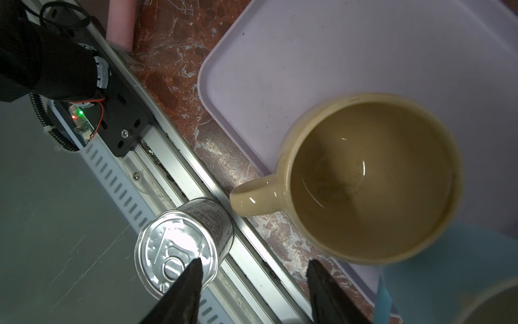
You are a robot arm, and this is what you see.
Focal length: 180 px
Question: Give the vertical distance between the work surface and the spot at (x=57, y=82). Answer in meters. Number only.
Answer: 0.057

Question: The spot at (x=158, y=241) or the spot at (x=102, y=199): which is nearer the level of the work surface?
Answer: spot at (x=102, y=199)

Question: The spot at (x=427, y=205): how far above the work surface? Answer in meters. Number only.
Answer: 0.085

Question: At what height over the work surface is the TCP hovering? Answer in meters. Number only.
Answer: 0.110

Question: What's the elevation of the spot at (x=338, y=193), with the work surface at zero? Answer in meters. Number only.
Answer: 0.016

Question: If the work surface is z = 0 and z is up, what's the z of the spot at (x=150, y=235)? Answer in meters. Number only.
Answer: 0.062

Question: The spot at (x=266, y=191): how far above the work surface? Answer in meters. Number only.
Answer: 0.082

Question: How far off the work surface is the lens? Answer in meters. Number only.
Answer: 0.199

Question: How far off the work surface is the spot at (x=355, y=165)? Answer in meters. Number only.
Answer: 0.019

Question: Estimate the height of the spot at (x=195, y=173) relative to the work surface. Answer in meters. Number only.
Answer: 0.000

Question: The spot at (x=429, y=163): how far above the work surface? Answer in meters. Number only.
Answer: 0.083

